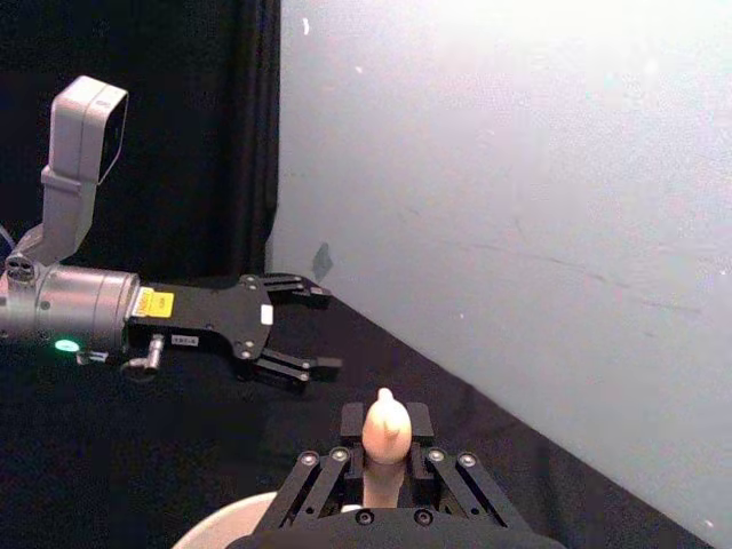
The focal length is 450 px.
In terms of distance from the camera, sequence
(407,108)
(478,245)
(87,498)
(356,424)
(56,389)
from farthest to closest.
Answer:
(407,108), (478,245), (56,389), (87,498), (356,424)

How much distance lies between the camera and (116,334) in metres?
0.296

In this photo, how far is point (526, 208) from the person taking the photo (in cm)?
47.3

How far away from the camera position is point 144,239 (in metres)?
0.884

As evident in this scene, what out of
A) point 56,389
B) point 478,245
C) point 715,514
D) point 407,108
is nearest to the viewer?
point 715,514

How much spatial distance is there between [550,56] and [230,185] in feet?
2.191

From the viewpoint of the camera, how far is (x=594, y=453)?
0.434m

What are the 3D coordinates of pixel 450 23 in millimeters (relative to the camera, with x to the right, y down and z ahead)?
(103, -301, 535)

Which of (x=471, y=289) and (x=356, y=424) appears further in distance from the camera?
(x=471, y=289)

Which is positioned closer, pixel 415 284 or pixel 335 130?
pixel 415 284

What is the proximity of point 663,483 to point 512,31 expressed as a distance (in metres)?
0.455

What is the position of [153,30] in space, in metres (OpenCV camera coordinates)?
(-0.375, -0.437, 0.797)

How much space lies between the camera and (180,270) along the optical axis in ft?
3.079

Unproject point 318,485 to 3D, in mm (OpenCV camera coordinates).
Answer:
(-12, 56, 120)

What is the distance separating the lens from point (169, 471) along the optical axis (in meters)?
0.356

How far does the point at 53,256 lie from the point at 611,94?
450 millimetres

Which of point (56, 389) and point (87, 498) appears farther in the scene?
point (56, 389)

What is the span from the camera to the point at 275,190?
93.9cm

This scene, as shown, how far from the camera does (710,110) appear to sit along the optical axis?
13.33 inches

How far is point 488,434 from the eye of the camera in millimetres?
454

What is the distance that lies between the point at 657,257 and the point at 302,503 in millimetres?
378

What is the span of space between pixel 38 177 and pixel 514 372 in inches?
32.43

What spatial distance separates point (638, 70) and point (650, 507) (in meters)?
0.370
